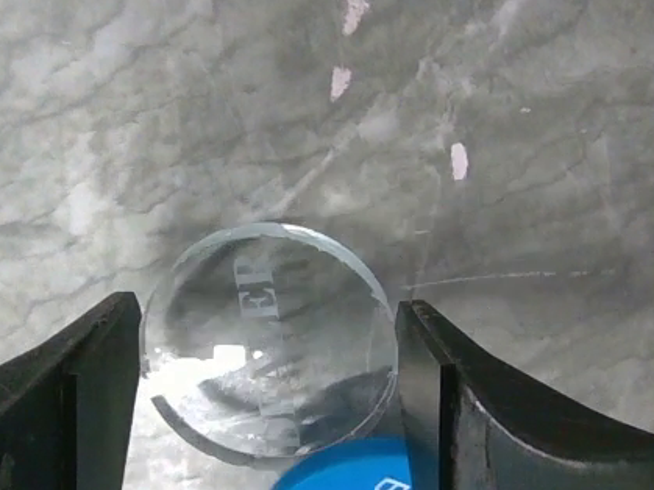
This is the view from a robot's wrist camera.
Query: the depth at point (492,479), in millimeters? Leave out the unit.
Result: 76
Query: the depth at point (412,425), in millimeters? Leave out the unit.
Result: 127
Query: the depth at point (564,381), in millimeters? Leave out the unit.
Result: 167
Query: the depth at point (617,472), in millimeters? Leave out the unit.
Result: 46
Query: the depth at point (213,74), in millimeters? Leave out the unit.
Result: 148
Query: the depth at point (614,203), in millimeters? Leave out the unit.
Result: 153
